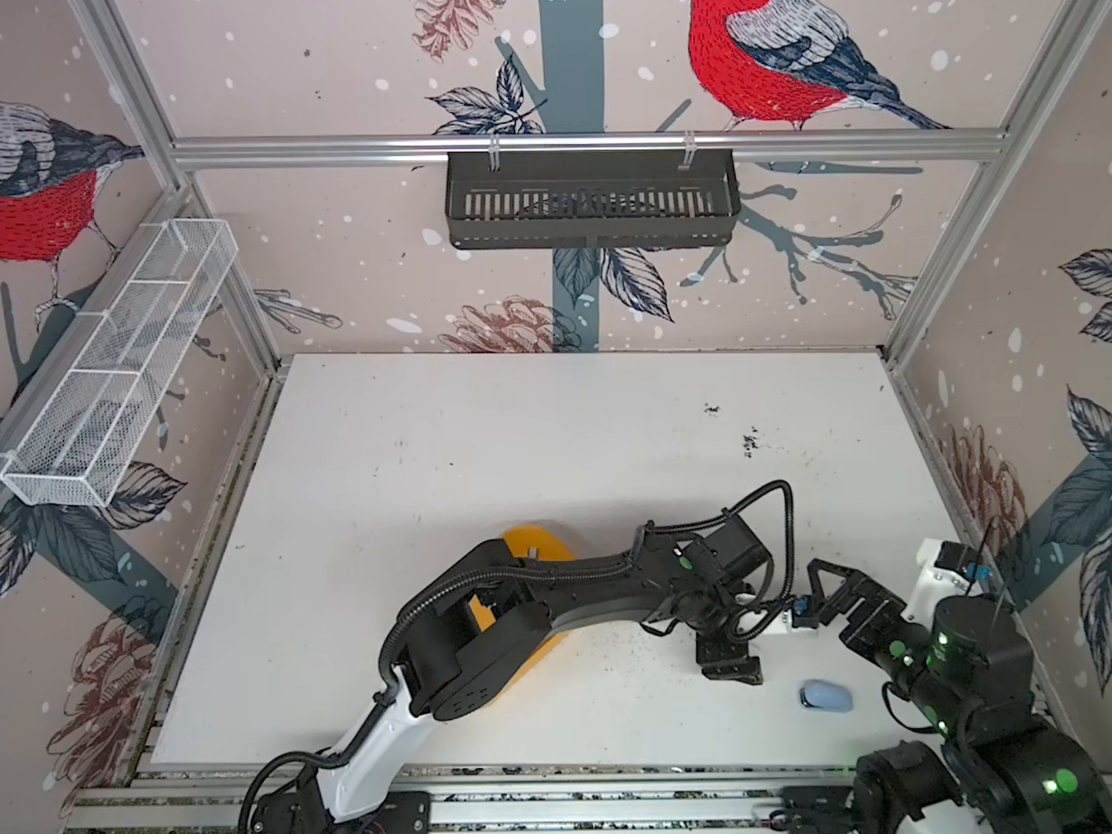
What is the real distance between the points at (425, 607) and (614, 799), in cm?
47.6
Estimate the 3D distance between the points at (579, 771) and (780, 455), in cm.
58.0
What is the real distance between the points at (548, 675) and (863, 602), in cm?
41.1
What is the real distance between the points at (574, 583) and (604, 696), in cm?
36.3
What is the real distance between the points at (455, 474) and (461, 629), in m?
0.547
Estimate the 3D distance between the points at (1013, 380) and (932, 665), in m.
0.569
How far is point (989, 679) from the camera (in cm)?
50.9
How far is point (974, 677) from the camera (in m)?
0.525
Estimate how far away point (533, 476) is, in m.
1.068
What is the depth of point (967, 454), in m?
1.063
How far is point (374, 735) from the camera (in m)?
0.578
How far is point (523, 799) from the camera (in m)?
0.781
